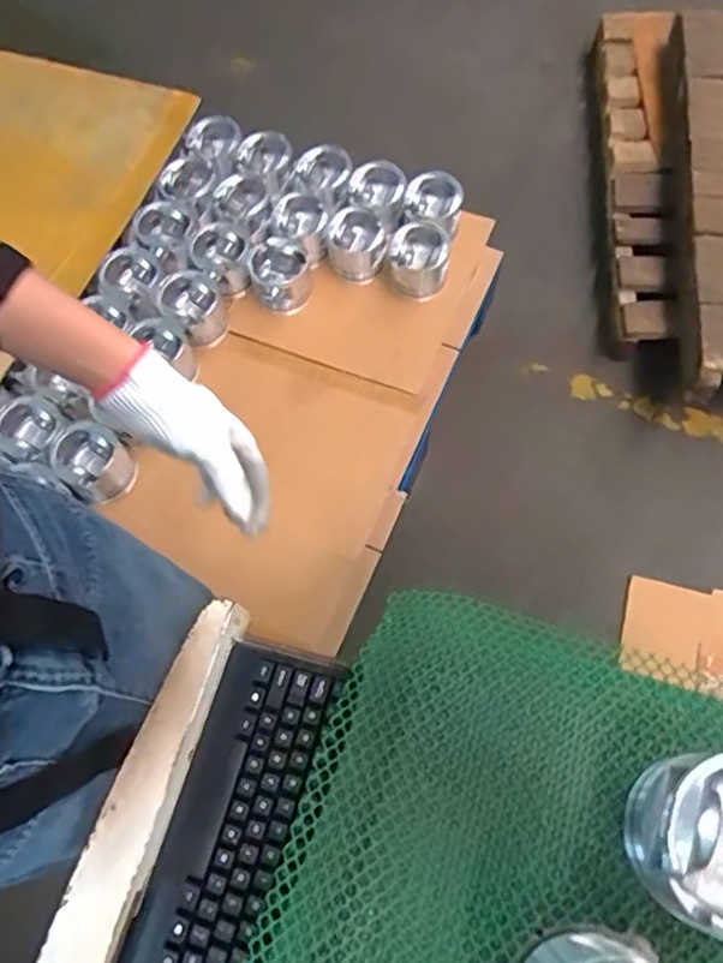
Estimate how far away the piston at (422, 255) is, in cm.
128.5
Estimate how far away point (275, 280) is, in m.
1.242
